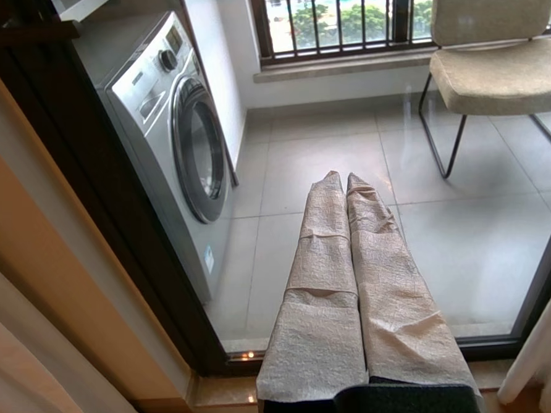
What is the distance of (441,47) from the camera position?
5.143 ft

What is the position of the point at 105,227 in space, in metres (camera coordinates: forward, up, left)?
(0.771, -0.040, 0.314)

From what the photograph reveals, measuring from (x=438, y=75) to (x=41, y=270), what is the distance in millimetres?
1380

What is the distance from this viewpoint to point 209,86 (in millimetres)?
1472

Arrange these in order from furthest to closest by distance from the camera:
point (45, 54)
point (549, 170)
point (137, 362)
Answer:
point (549, 170)
point (137, 362)
point (45, 54)

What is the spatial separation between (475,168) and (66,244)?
55.85 inches

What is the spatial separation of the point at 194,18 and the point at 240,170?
65.6 cm

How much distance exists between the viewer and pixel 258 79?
192.3 centimetres

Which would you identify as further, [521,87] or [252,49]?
[252,49]

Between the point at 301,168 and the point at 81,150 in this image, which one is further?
the point at 301,168

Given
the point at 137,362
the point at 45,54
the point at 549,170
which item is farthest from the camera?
the point at 549,170

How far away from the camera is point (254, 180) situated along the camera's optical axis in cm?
175.7

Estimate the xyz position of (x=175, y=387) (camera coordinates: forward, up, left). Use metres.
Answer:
(1.024, -0.459, 0.251)

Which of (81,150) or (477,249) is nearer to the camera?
(81,150)

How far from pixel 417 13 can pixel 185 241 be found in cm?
138.2

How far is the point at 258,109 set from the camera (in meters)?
2.048

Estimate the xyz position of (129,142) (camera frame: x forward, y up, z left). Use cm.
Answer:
(89.8, 13.7, 31.3)

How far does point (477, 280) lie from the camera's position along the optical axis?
47.37 inches

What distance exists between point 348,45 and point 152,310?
1472 mm

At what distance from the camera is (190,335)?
1021 mm

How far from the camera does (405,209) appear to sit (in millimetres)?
1465

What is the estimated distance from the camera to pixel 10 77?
595 mm

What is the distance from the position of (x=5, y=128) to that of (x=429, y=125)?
158.7cm
